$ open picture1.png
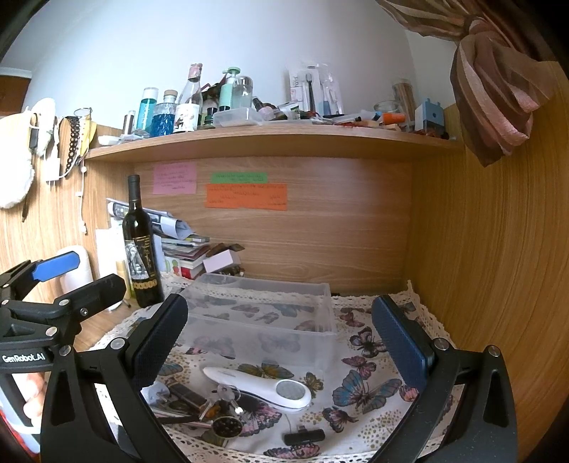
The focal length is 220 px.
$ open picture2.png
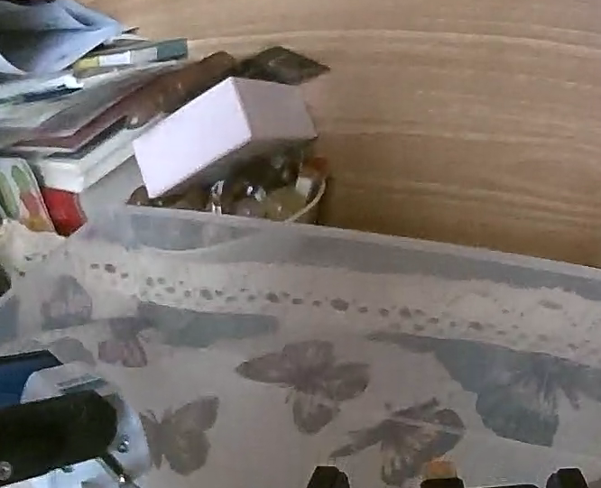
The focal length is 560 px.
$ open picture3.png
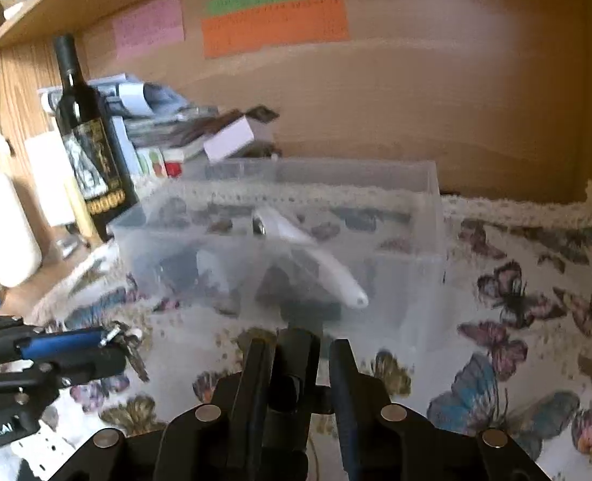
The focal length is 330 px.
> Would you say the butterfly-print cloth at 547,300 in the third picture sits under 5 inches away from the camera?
no
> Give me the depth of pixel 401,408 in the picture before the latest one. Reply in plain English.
Relative to the camera, pixel 401,408 in the picture before the latest one sits at a depth of 8.2 inches.
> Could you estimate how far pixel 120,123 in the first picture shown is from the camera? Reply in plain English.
In camera coordinates, pixel 120,123 in the first picture shown has a depth of 21.3 inches.
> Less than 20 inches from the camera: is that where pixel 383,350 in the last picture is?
yes
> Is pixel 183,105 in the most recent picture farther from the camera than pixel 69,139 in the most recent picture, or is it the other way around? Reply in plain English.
Of pixel 183,105 in the most recent picture and pixel 69,139 in the most recent picture, the one sitting further away is pixel 183,105 in the most recent picture.
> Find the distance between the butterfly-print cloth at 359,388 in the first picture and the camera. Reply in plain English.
The z-distance from the camera to the butterfly-print cloth at 359,388 in the first picture is 9.0 inches.
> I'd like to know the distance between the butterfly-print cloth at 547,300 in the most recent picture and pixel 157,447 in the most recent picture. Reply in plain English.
Going straight from the butterfly-print cloth at 547,300 in the most recent picture to pixel 157,447 in the most recent picture covers 11.1 inches.
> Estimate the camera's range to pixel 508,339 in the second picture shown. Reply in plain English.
The range from the camera to pixel 508,339 in the second picture shown is 8.9 inches.
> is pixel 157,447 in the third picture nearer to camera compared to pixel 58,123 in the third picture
yes
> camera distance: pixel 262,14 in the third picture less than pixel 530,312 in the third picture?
no
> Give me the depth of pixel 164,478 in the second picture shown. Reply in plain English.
The distance between the lens and pixel 164,478 in the second picture shown is 7.7 inches.
